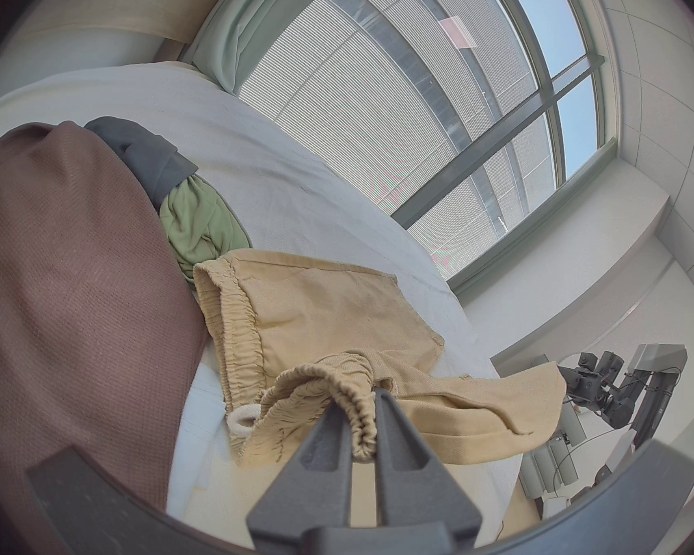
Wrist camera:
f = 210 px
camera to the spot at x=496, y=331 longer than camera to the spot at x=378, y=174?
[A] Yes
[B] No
[A]
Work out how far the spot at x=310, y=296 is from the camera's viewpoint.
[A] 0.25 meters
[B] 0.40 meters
[A]
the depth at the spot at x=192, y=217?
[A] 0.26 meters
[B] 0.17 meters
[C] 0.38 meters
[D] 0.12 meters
[B]
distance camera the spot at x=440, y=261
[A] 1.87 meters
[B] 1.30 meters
[A]
